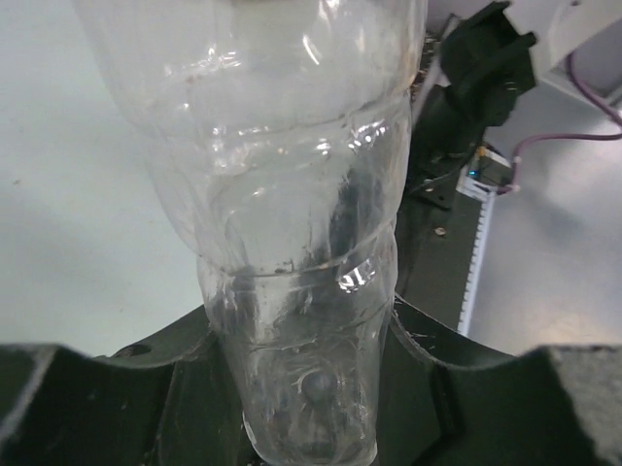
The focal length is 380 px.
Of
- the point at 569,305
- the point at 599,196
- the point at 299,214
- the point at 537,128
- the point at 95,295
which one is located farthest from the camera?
the point at 537,128

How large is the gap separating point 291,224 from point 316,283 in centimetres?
1.2

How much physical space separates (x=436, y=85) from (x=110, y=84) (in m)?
0.399

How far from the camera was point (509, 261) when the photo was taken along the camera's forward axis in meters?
0.405

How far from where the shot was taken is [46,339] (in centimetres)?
26.6

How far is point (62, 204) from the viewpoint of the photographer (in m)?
0.317

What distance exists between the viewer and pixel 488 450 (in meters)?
0.051

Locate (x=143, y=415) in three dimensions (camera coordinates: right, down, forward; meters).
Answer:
(-0.025, 0.026, 0.054)

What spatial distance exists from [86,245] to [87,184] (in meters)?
0.060

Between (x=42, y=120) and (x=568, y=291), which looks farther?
(x=568, y=291)

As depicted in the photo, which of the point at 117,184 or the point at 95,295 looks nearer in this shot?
the point at 95,295

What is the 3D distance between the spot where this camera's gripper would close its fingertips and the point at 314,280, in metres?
0.077

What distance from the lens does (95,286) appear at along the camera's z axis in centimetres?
29.2

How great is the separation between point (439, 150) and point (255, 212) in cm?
40.1

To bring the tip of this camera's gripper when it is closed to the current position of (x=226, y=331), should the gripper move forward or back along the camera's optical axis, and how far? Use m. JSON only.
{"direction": "back", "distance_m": 0.053}

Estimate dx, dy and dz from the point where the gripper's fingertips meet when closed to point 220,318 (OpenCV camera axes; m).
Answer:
(-0.022, 0.004, -0.052)

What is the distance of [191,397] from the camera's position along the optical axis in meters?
0.072

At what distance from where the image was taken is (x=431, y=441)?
0.218ft

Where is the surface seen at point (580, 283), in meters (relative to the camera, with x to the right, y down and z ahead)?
(0.294, 0.053, 0.414)

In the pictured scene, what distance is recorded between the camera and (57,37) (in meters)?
0.405

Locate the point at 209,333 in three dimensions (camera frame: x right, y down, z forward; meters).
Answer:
(-0.025, 0.023, 0.089)

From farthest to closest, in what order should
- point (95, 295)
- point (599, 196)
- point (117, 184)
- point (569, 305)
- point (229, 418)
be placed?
point (599, 196) > point (569, 305) > point (117, 184) > point (95, 295) > point (229, 418)

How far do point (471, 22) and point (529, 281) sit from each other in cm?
26.3

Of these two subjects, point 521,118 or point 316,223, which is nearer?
point 316,223

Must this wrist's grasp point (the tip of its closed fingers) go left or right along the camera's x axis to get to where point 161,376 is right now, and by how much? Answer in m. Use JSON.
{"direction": "left", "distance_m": 0.022}

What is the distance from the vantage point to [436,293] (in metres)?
0.359

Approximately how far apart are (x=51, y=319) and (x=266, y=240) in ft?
0.912
